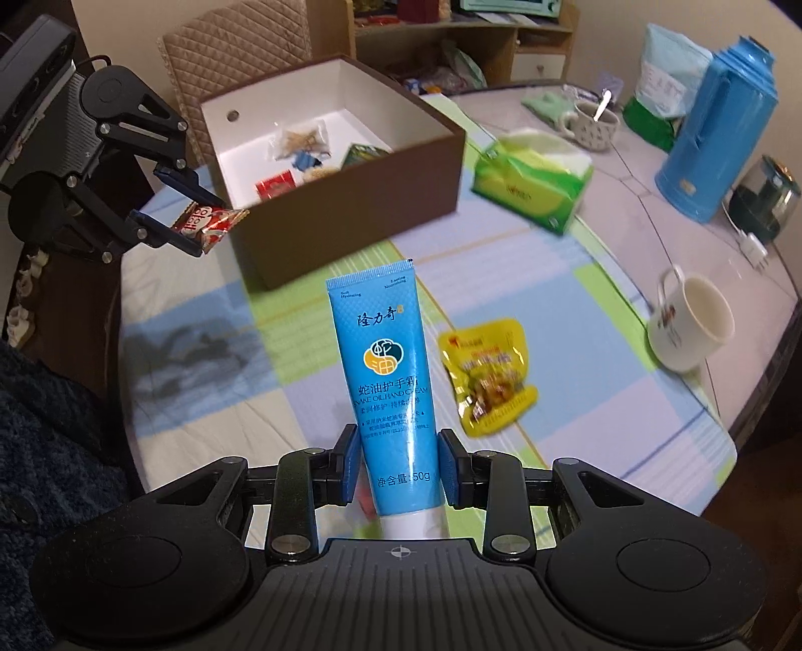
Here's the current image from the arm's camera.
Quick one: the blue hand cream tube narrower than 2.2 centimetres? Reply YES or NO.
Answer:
NO
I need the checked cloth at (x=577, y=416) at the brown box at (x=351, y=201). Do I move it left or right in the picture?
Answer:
left
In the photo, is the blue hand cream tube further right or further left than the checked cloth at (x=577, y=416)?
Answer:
left
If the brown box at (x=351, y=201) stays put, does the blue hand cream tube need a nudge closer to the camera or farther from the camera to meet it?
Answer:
farther
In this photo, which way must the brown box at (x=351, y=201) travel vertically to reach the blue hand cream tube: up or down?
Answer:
down
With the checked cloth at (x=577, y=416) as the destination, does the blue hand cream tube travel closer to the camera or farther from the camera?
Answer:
farther
